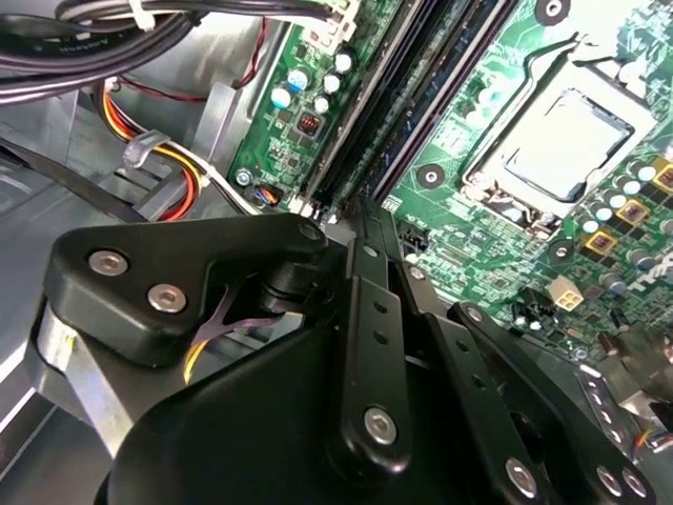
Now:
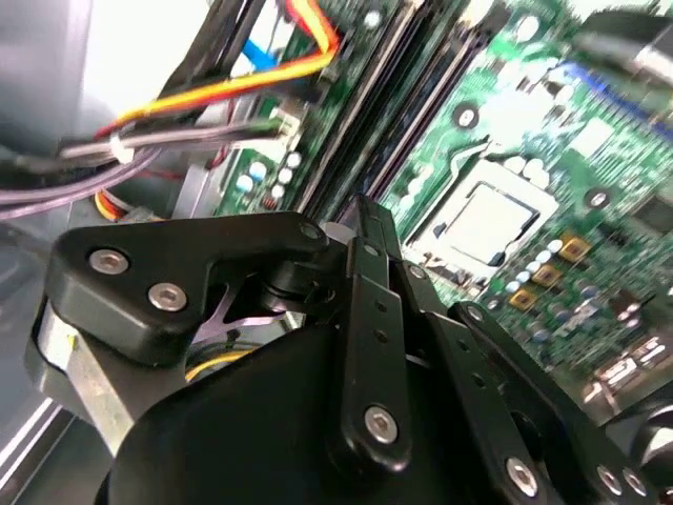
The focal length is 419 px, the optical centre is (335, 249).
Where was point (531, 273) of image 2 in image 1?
[614, 209]
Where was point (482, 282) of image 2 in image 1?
[553, 223]
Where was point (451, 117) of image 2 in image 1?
[534, 9]
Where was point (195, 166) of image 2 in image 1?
[219, 86]
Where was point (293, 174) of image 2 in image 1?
[341, 83]
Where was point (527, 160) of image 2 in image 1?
[622, 64]
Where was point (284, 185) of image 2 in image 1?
[330, 97]
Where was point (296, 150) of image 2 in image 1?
[346, 50]
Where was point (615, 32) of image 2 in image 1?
out of view
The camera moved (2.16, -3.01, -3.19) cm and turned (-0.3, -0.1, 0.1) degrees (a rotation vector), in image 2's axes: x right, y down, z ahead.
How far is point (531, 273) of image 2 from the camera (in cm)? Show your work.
In image 1: (614, 209)
Lens distortion: small
Without the rotation = (614, 209) rotated by (0.3, 0.1, -0.1) degrees = (615, 206)
Shift in x = 615 - 531 = 84 px
Pixels from centre = 615 - 335 = 280 px
Depth = (focal length * move right - pixels from centre * move ahead) / shift = (419 * 2.16 - 280 * (-3.19)) / 84 = (905.04 - (-893.2)) / 84 = 1798.24 / 84 = 21.4 cm
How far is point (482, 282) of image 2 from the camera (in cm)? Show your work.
In image 1: (553, 223)
Lens distortion: small
Without the rotation = (553, 223) rotated by (0.3, 0.1, -0.1) degrees = (554, 220)
Shift in x = 554 - 482 = 72 px
Pixels from centre = 554 - 335 = 219 px
Depth = (focal length * move right - pixels from centre * move ahead) / shift = (419 * 2.16 - 219 * (-3.19)) / 72 = (905.04 - (-698.61)) / 72 = 1603.65 / 72 = 22.3 cm
